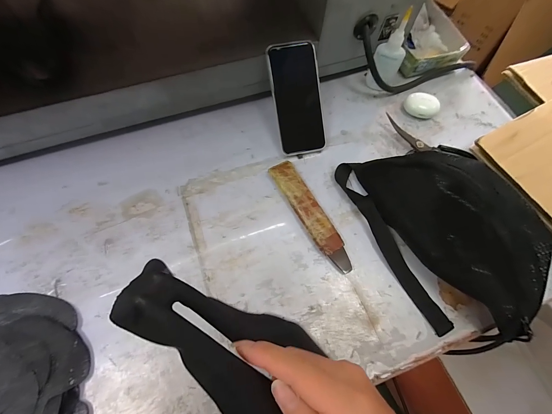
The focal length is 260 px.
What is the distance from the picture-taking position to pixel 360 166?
0.399 meters

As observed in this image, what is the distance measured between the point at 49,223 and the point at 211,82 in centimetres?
31.9

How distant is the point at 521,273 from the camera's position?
0.294 meters

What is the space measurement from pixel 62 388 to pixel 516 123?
0.726 m

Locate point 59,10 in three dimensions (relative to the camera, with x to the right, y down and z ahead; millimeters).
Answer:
(-340, -308, 407)

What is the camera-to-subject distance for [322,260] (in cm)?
36.4

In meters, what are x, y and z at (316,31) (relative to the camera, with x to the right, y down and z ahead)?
(0.063, -0.273, 0.403)

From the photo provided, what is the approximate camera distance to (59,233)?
1.213 ft

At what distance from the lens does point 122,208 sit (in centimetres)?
39.2

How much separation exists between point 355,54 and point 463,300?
417 millimetres

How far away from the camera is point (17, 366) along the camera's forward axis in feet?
0.964

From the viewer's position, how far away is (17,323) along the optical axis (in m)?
0.314

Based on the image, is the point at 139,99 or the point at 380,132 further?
the point at 380,132

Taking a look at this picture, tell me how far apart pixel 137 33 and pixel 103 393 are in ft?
1.648

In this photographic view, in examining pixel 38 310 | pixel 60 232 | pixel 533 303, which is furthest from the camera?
pixel 60 232

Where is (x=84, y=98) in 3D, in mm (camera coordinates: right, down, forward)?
(-271, -154, 366)

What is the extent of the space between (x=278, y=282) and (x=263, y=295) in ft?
0.086

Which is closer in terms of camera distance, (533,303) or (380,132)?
(533,303)

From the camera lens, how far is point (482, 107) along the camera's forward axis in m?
0.481

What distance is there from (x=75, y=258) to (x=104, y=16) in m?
0.381

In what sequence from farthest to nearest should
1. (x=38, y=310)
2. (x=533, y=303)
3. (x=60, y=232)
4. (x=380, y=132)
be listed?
1. (x=380, y=132)
2. (x=60, y=232)
3. (x=38, y=310)
4. (x=533, y=303)

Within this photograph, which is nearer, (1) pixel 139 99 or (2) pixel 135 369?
(2) pixel 135 369

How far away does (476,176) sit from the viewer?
298 mm
